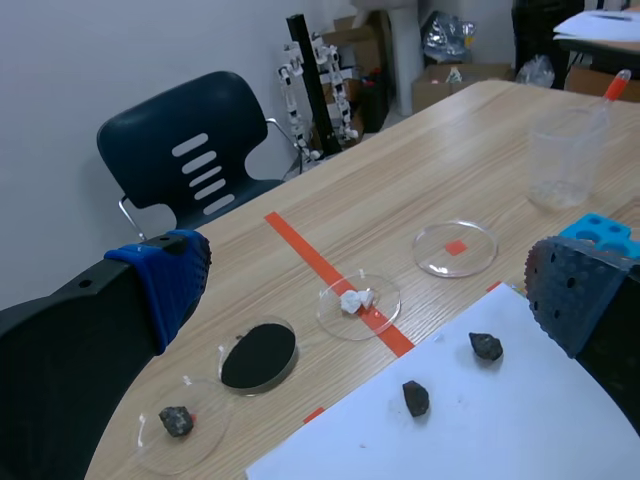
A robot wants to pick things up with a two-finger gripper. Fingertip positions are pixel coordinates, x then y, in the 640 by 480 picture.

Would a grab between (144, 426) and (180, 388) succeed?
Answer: No

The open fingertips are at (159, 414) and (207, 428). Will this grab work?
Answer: Yes

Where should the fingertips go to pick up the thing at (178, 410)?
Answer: [[162, 445], [200, 405]]

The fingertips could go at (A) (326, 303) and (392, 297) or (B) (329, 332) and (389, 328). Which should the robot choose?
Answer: A

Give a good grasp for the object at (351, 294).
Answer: [[334, 301], [381, 306]]

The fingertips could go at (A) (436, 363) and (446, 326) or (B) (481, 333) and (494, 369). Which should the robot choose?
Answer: B

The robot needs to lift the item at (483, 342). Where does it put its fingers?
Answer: [[484, 387], [486, 321]]

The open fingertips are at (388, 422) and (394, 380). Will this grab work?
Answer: No

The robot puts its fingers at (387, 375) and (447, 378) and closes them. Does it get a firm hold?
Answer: No

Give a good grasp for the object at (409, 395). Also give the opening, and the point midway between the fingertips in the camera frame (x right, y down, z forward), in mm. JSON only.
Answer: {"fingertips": [[393, 405], [442, 398]], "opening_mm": 40, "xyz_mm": [78, 129, 326]}

